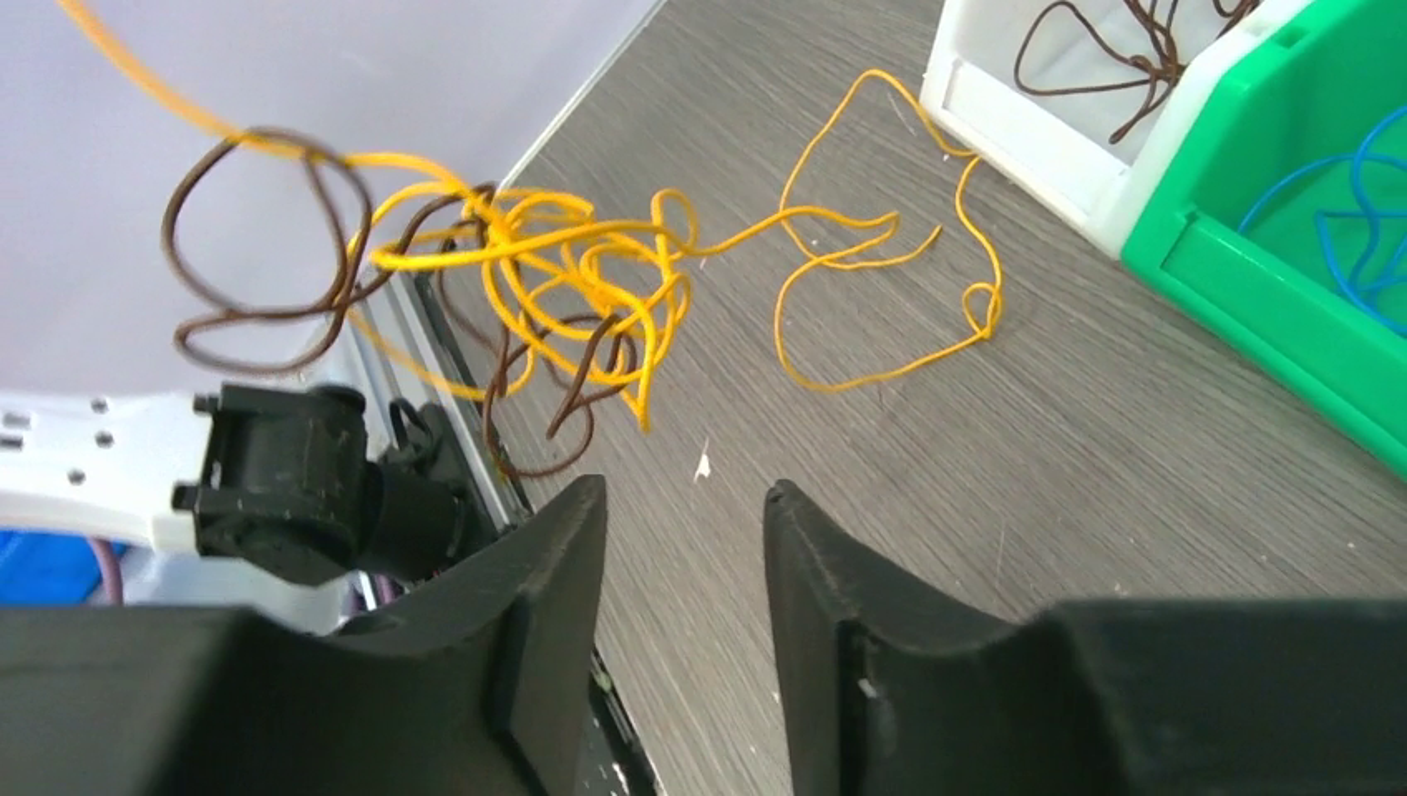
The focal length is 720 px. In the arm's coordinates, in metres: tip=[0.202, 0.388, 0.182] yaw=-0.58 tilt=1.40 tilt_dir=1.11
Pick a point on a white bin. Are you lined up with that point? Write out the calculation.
White bin: pixel (1092, 178)
Spot straight below the gripper: (920, 627)
Error right in the picture ≈ 0.098 m
Error up in the picture ≈ 0.137 m
Picture right, in the arm's axes = (cos(yaw), sin(yaw)) = (cos(-0.58), sin(-0.58)) = (0.836, -0.548)
Picture up, in the arm's axes = (-sin(yaw), cos(yaw)) = (0.548, 0.836)
Move = error right × picture right + error up × picture up = 0.098 × (0.836, -0.548) + 0.137 × (0.548, 0.836) = (0.157, 0.061) m
Target = tip + move = (0.202, 0.388) + (0.157, 0.061) = (0.359, 0.449) m
Distance to move = √(0.157² + 0.061²) = 0.168 m
Lined up (within 0.02 m)? 0.168 ≥ 0.02, so no
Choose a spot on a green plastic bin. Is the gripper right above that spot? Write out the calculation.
Green plastic bin: pixel (1296, 103)
Spot straight below the gripper: (920, 627)
Error right in the picture ≈ 0.151 m
Error up in the picture ≈ 0.124 m
Picture right, in the arm's axes = (cos(yaw), sin(yaw)) = (cos(-0.58), sin(-0.58)) = (0.836, -0.548)
Picture up, in the arm's axes = (-sin(yaw), cos(yaw)) = (0.548, 0.836)
Move = error right × picture right + error up × picture up = 0.151 × (0.836, -0.548) + 0.124 × (0.548, 0.836) = (0.194, 0.021) m
Target = tip + move = (0.202, 0.388) + (0.194, 0.021) = (0.396, 0.409) m
Distance to move = √(0.194² + 0.021²) = 0.195 m
Lined up (within 0.02 m)? 0.195 ≥ 0.02, so no
